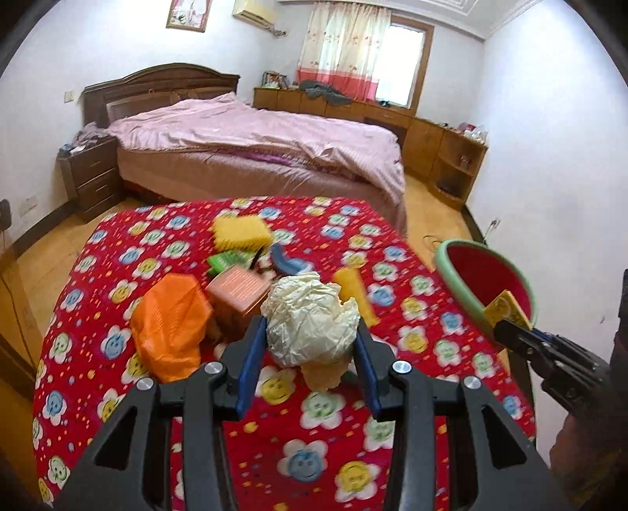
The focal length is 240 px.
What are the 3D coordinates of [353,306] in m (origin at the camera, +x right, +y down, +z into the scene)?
(0.020, 0.022, 0.114)

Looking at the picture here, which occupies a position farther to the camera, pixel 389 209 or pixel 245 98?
pixel 245 98

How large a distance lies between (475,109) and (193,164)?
3.253m

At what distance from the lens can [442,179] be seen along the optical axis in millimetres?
2452

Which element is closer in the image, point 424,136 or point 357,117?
point 424,136

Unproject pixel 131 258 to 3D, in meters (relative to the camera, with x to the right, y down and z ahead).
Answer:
(-0.257, -0.002, 0.275)

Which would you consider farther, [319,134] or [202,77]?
[202,77]

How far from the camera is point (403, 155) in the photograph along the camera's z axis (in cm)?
280.9

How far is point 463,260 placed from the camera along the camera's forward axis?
0.445m

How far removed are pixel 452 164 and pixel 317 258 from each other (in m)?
2.601

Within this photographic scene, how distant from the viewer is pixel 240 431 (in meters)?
0.151

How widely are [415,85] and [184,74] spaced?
2934 millimetres

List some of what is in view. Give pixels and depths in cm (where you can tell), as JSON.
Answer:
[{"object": "orange foam net", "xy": [169, 326]}, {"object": "crumpled cream paper ball", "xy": [309, 318], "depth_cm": 10.1}, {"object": "green packet", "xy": [230, 261]}, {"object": "bed", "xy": [251, 145], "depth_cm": 99.7}, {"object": "red smiley tablecloth", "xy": [314, 451], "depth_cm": 14.6}, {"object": "orange carton", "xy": [235, 291], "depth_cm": 21.0}]

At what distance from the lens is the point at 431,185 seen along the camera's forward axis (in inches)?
97.86

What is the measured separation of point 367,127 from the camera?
1.977 m

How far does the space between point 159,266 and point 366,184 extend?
2.660ft

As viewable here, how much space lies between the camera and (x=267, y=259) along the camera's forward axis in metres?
0.316

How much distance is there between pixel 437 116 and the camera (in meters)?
2.633
